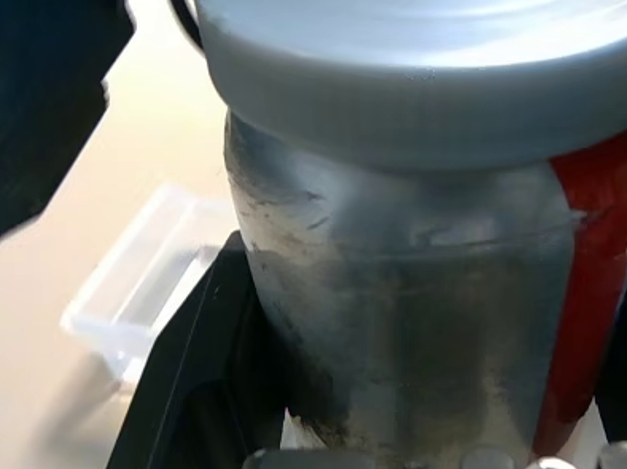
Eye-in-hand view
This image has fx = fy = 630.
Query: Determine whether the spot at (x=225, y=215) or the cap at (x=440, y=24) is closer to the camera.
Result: That's the cap at (x=440, y=24).
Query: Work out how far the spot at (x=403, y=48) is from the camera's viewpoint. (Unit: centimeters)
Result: The camera is 6.0 cm from the spot at (x=403, y=48).
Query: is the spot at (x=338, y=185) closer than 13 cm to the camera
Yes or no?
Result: Yes
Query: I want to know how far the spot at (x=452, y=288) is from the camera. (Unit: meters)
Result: 0.073 m or so.
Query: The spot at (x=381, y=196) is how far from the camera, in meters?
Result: Estimated at 0.069 m.
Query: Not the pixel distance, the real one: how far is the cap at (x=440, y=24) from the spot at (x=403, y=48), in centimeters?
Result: My estimate is 0.6 cm.
